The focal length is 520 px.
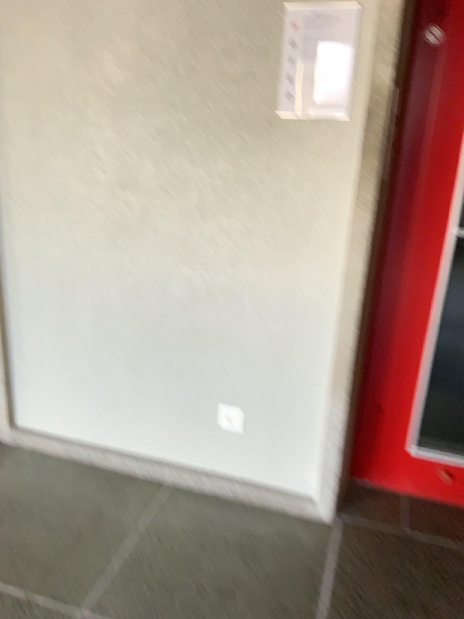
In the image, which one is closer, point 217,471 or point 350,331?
point 350,331

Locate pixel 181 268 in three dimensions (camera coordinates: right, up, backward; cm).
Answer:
(-18, 14, -185)

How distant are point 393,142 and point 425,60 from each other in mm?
262

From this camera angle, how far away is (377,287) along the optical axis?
74.4 inches

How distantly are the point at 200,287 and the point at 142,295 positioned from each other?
0.24 metres

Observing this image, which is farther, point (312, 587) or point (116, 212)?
point (116, 212)

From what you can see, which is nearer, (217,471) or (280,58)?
(280,58)

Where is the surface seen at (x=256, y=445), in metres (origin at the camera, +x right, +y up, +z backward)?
(0.09, -0.52, -1.97)

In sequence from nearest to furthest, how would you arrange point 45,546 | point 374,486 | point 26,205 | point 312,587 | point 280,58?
point 280,58
point 312,587
point 45,546
point 26,205
point 374,486

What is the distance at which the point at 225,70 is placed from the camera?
1611 mm

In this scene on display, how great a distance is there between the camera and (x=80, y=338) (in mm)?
2080

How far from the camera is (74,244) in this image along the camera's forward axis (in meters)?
1.96

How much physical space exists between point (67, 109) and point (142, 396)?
110 centimetres

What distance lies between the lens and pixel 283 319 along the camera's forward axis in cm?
179

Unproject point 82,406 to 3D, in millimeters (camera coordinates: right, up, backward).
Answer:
(-634, -414, -2180)

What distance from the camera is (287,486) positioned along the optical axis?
199 cm

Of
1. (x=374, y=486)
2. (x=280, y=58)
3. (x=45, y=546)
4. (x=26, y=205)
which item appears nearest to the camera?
(x=280, y=58)

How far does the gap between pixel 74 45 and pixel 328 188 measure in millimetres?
977

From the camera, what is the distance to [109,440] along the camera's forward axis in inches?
86.0

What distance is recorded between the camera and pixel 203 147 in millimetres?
1703

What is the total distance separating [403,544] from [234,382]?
84 centimetres

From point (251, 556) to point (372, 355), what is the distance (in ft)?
2.76

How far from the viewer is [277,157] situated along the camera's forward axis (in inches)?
64.6
